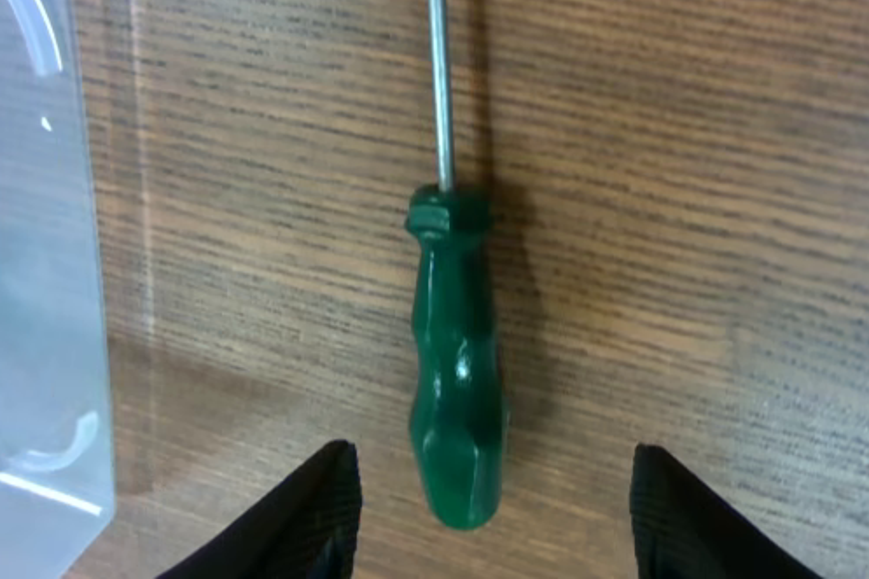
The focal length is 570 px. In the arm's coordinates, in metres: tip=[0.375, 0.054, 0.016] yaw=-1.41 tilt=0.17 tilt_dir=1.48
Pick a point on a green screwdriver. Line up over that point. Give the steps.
Green screwdriver: at (460, 410)
Where the gripper would land: (510, 411)
Gap right in the picture: about -0.009 m
Gap up in the picture: about 0.002 m
Picture right, in the arm's axes = (cos(yaw), sin(yaw)) = (cos(-1.41), sin(-1.41)) = (0.160, -0.987)
Picture up, in the arm's axes = (-sin(yaw), cos(yaw)) = (0.987, 0.160)
Move = gap right * picture right + gap up * picture up = -0.009 * (0.160, -0.987) + 0.002 * (0.987, 0.160) = (0.001, 0.009) m
Target = tip + move = (0.375, 0.054) + (0.001, 0.009) = (0.376, 0.063) m
Distance to move = sqrt(0.001^2 + 0.009^2) = 0.009 m
Lined up before moving (within 0.02 m)? 0.009 < 0.02, so yes
